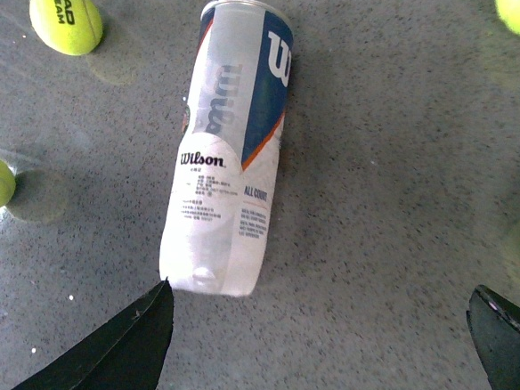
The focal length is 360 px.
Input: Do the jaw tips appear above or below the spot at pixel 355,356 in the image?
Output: Above
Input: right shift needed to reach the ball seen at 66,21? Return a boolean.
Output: False
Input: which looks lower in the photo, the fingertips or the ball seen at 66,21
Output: The fingertips
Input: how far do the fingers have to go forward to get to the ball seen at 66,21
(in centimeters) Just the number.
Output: 31.0
